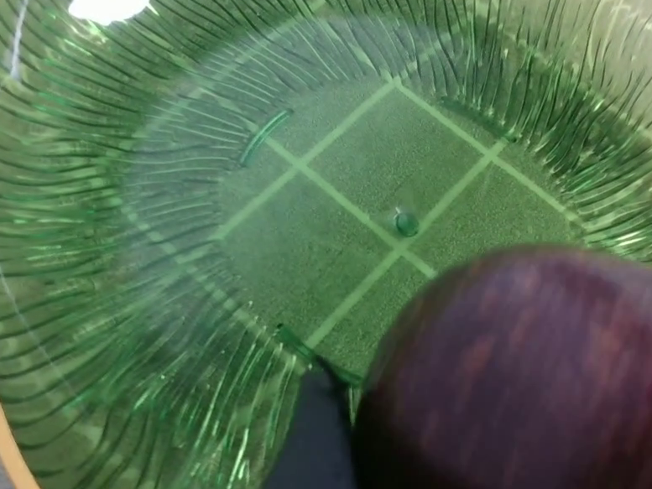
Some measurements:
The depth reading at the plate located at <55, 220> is 199 mm.
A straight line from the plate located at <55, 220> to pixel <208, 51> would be 74 mm long.
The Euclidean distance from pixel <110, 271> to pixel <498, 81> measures 138 mm.
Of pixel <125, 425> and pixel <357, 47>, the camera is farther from pixel <357, 47>.
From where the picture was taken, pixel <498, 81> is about 251 mm away.
